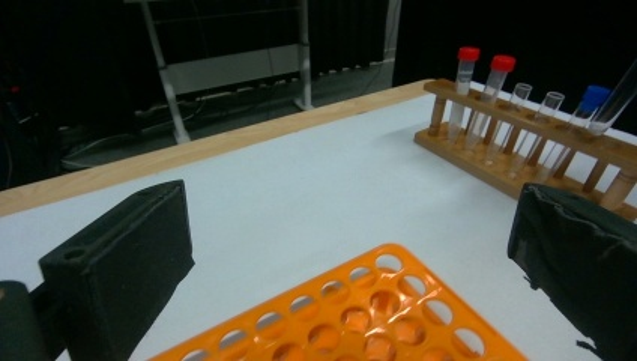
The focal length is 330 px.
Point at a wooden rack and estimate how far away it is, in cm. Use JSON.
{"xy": [609, 151], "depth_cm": 27.6}
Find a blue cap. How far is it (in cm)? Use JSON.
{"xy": [594, 98], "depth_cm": 28.3}
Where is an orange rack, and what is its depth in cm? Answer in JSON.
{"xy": [377, 312], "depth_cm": 20.0}
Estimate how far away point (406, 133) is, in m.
0.487
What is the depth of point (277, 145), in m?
0.462
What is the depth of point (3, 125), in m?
1.117
